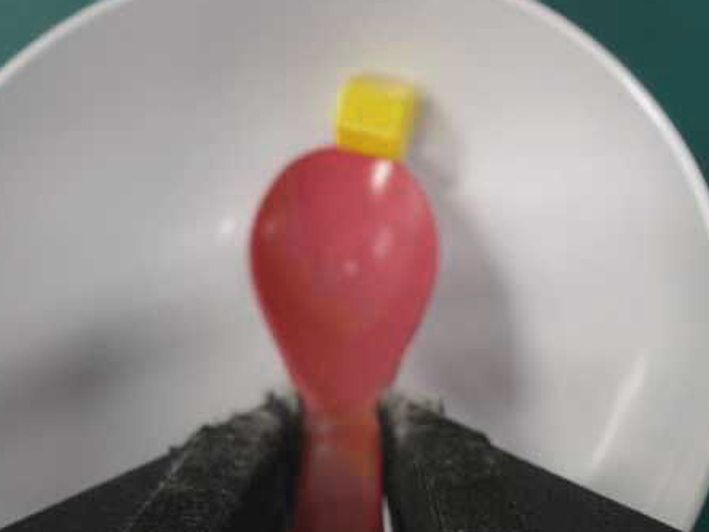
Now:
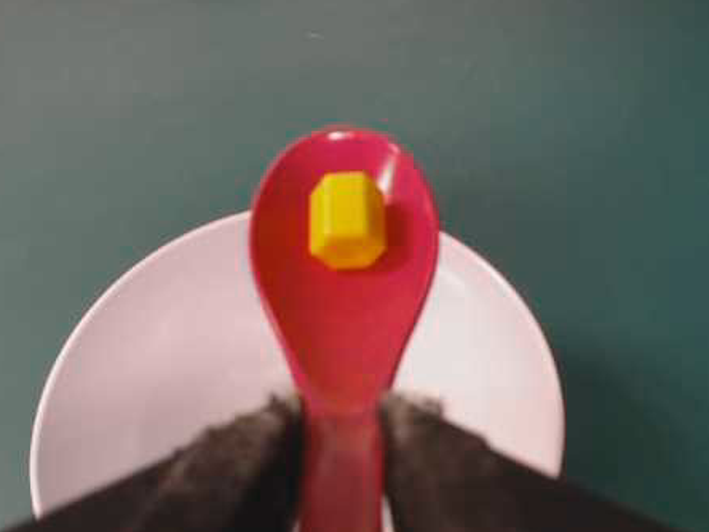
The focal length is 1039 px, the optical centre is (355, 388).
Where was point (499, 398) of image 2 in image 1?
[598, 263]
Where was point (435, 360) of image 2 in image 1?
[491, 202]
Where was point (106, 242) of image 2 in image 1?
[0, 30]
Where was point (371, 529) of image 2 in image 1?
moved
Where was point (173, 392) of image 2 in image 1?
[96, 254]
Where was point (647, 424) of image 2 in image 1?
out of view
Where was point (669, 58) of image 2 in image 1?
out of view
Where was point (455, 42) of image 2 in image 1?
out of view
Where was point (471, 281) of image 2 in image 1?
[564, 76]
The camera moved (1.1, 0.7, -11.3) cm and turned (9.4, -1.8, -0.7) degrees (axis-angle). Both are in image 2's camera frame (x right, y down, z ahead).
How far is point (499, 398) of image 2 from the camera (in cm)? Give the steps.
Same point in image 1: (598, 263)
Lens distortion: small
With the camera's turn undone = (598, 263) rotated by (-9.4, 1.8, 0.7) degrees = (632, 437)
Parallax in x = 632 - 499 = 133 px
Pixels from centre = 632 - 355 = 277 px
Depth = (focal length * move right - pixels from centre * move ahead) / parallax = (1039 * 1.1 - 277 * (-11.3)) / 133 = (1142.9 - (-3130.1)) / 133 = 4273 / 133 = 32.1 cm
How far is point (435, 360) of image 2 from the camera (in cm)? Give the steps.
Same point in image 1: (491, 202)
Lens distortion: small
With the camera's turn undone = (491, 202) rotated by (-9.4, 1.8, 0.7) degrees = (523, 376)
Parallax in x = 523 - 435 = 88 px
Pixels from centre = 523 - 355 = 168 px
Depth = (focal length * move right - pixels from centre * move ahead) / parallax = (1039 * 1.1 - 168 * (-11.3)) / 88 = (1142.9 - (-1898.4)) / 88 = 3041.3 / 88 = 34.6 cm
